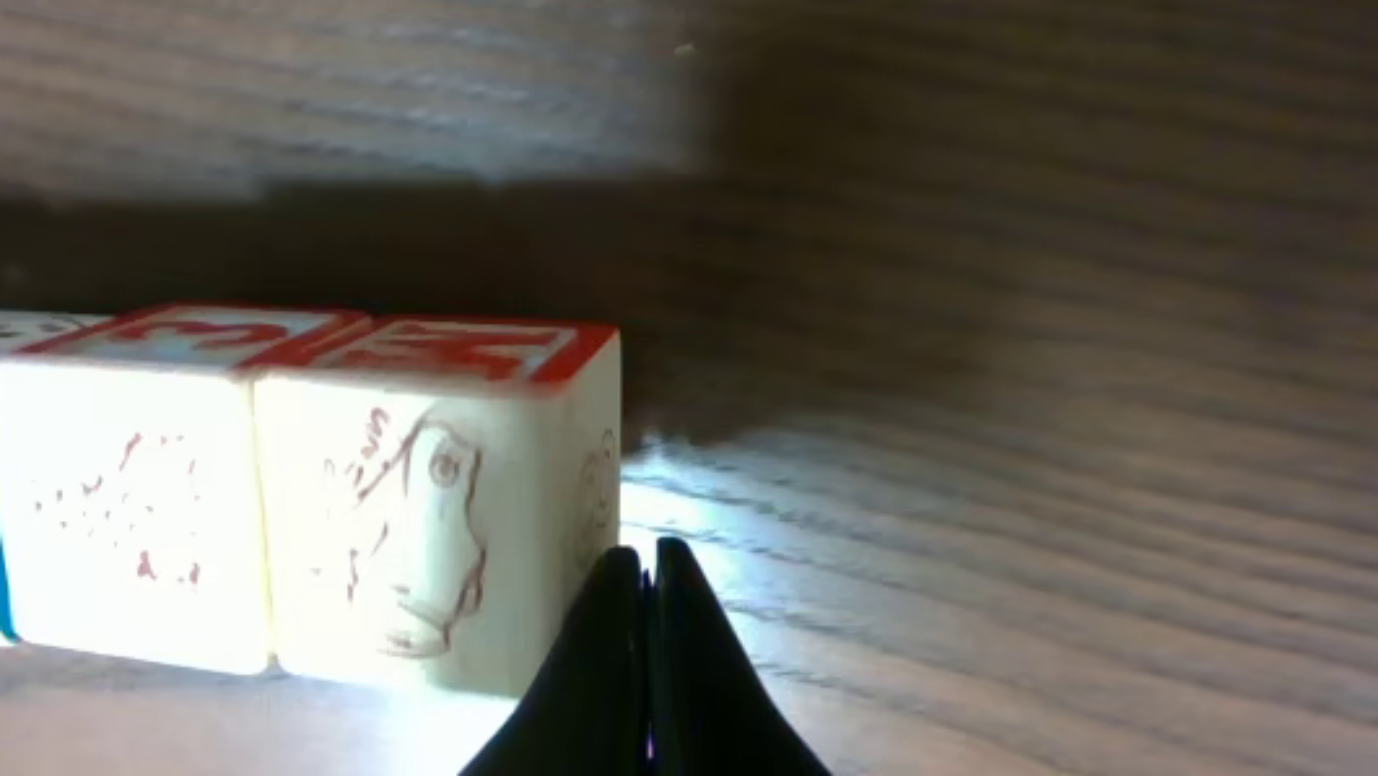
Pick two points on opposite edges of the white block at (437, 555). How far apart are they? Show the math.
Real span ≈ 4.0 cm
Opposite edges: (437, 320), (437, 683)
Apparent span = 683 − 320 = 363 px
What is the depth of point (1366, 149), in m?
0.093
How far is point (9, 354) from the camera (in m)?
0.089
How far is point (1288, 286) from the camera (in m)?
0.098
